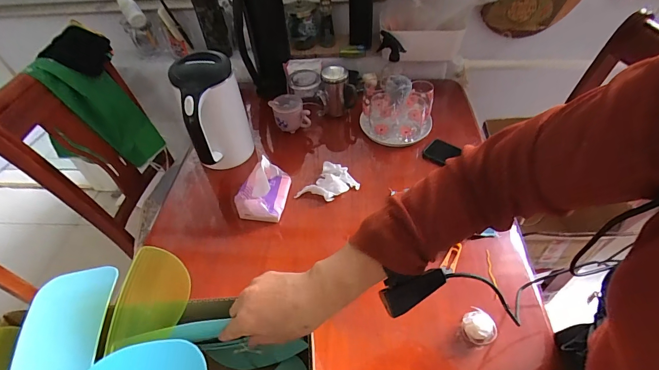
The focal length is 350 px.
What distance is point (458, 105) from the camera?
3.899ft

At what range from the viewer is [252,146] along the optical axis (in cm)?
92.9

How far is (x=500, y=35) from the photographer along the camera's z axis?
1.08 metres

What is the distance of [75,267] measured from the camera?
1.83 metres

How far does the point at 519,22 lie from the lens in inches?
41.95

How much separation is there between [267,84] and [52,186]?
1.947 feet

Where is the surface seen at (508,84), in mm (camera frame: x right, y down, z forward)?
(598, -339, 1160)

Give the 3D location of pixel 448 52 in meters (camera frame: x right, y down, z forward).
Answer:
(0.351, -0.393, 1.022)

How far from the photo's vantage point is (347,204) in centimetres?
77.9

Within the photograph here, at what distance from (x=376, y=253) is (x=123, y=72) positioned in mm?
1136

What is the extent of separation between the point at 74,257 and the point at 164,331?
1.78 m

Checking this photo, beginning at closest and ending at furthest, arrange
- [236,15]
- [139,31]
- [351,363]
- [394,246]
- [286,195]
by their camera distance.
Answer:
[394,246]
[351,363]
[286,195]
[236,15]
[139,31]

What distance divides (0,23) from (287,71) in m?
0.96

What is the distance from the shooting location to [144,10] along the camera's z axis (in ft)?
3.45

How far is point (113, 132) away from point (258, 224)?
572mm

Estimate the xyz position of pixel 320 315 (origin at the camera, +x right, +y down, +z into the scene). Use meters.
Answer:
(-0.009, 0.131, 0.345)

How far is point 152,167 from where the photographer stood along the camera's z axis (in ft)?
3.76

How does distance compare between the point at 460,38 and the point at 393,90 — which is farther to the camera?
the point at 460,38

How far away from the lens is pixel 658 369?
0.770 feet

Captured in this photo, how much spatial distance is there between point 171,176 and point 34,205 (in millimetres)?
1307

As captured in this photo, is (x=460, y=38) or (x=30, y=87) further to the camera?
(x=460, y=38)

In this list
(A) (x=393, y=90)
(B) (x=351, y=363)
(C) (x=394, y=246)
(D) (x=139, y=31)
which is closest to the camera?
(C) (x=394, y=246)

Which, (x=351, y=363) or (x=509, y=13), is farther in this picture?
(x=509, y=13)
